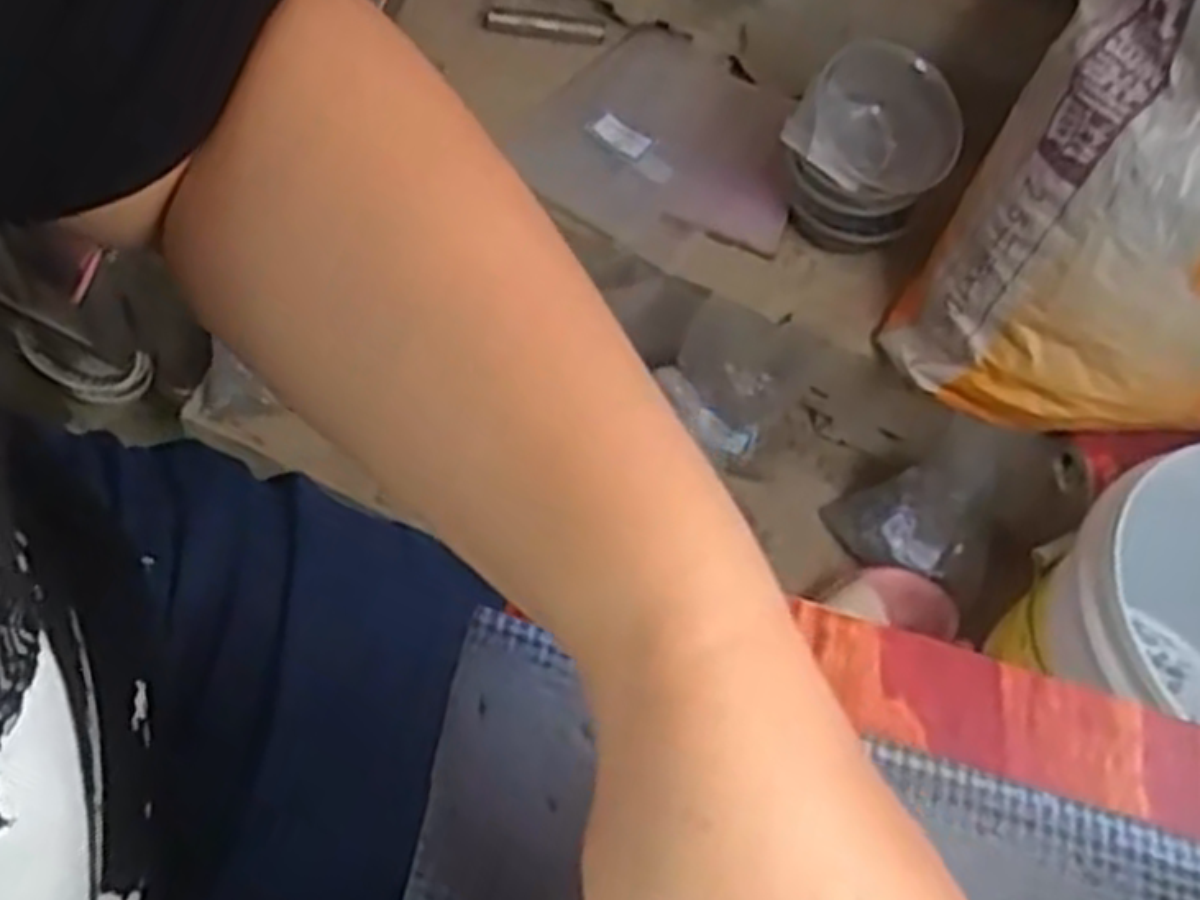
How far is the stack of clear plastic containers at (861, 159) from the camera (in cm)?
95.1
